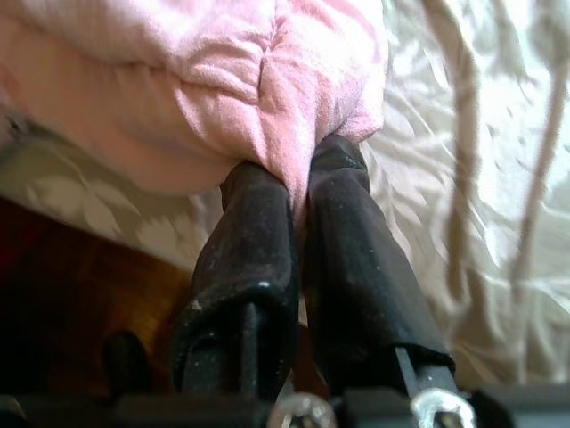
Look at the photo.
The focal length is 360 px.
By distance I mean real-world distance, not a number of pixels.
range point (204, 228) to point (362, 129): 18.2 cm
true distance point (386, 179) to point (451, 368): 20.5 cm
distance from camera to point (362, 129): 11.3 cm
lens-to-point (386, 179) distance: 26.4 cm
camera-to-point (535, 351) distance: 25.8 cm
